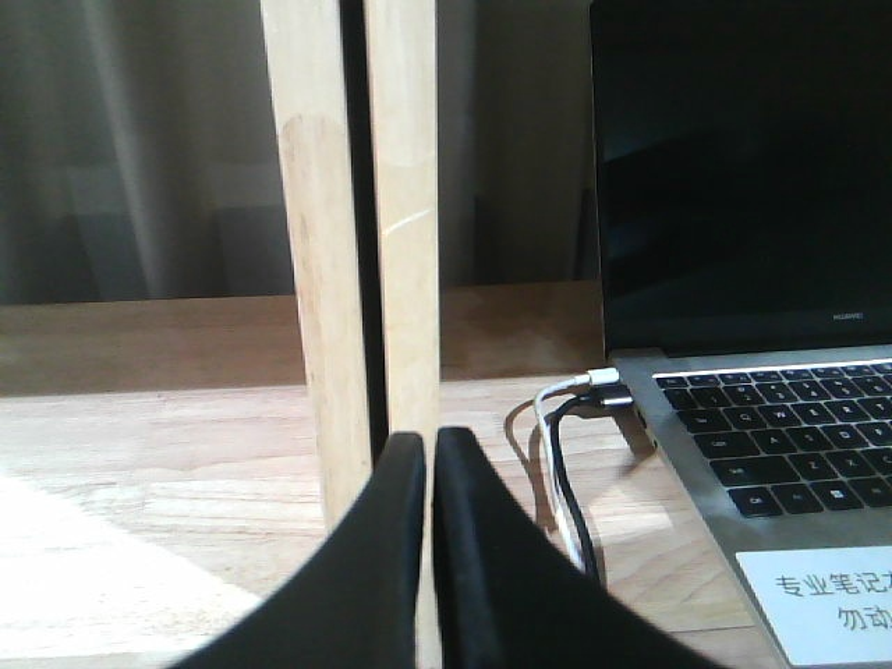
For the fingertips to meet the white label at pixel column 823, row 606, what sideways, vertical and forward/back shift is required in cm?
Answer:
right by 15.2 centimetres / down by 13.2 centimetres / forward by 10.0 centimetres
